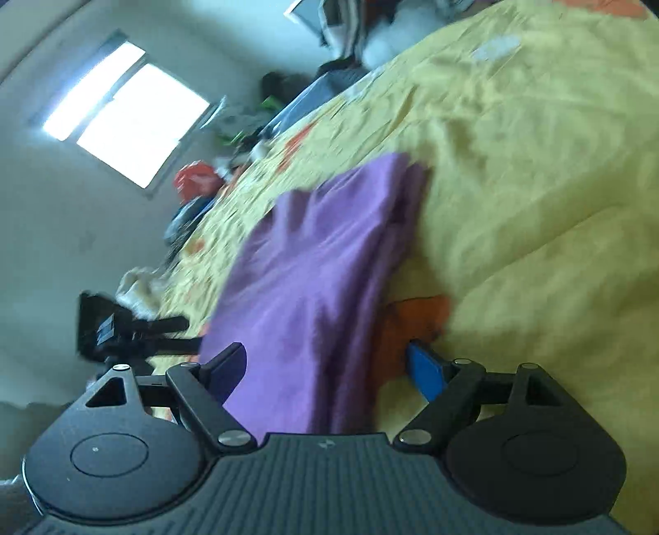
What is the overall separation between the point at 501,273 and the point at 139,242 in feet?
8.290

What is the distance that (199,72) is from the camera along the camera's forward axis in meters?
2.293

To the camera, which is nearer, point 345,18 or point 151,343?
point 151,343

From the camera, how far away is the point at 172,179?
2.243 m

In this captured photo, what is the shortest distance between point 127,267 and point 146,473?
8.256ft

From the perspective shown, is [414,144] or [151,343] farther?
[151,343]

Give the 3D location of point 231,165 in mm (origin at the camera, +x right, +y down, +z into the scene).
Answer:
(-341, -392, 1012)

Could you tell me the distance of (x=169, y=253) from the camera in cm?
125.1

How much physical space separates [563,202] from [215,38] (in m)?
3.411

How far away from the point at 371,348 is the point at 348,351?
1.3 cm

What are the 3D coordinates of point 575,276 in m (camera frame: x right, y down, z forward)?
(0.100, 0.000, 0.094)

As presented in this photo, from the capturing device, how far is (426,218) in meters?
0.185

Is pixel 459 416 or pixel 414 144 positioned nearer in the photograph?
pixel 459 416

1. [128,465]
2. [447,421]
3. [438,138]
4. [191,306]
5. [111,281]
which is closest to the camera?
[128,465]

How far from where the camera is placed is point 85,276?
184.2 centimetres

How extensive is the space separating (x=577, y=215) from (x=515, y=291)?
4.7 cm

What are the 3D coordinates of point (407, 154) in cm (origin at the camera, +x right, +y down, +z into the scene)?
(6.3, -9.5, 22.4)

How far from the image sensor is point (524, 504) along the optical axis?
32mm

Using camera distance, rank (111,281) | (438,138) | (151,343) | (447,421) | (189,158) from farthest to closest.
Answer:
(189,158), (111,281), (151,343), (438,138), (447,421)

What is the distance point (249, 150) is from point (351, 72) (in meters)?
0.499

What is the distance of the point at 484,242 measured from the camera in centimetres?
14.1

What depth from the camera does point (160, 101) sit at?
213.9cm

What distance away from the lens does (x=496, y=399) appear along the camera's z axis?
0.261 ft
